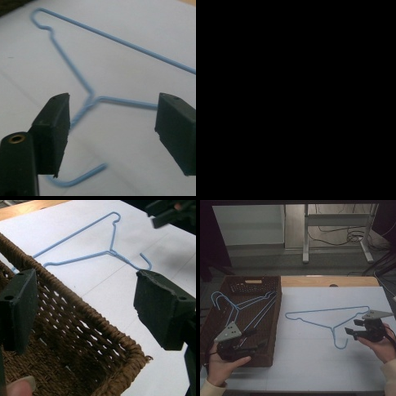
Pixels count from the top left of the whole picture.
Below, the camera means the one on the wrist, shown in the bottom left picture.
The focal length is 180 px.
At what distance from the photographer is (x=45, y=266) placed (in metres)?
0.34

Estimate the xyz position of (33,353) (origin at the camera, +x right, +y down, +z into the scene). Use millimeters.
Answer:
(-85, 73, 223)

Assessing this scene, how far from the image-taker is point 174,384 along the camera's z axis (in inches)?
9.84

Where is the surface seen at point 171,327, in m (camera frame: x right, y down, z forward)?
(0.034, 0.014, 0.088)

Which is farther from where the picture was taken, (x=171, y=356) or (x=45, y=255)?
(x=45, y=255)

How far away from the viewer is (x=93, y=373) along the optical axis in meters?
0.18

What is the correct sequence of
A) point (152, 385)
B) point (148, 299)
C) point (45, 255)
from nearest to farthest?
point (148, 299), point (152, 385), point (45, 255)

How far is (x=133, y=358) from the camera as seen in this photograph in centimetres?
12.5

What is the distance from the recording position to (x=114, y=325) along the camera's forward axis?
289mm

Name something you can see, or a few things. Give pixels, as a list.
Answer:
- hanger (94, 240)

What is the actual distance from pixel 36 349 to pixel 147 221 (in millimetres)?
509

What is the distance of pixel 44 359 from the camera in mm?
221

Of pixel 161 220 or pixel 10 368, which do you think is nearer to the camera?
pixel 10 368

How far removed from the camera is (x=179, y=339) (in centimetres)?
9.1

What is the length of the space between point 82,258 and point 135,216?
305 millimetres

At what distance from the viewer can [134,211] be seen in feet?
1.98

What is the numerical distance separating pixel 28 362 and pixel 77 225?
0.37 metres

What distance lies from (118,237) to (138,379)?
35.1 cm
